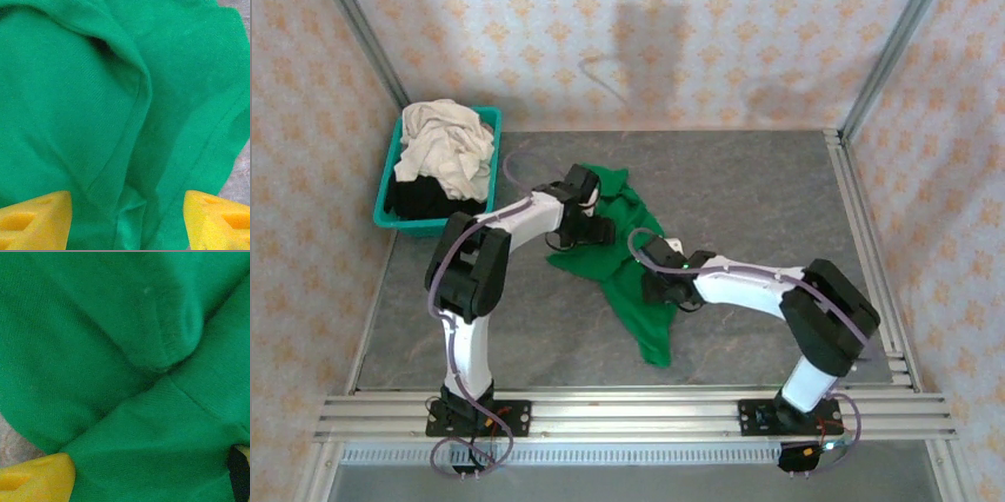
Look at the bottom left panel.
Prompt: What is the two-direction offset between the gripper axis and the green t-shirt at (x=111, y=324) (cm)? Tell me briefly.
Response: Roughly 1.3 cm left and 5.5 cm up.

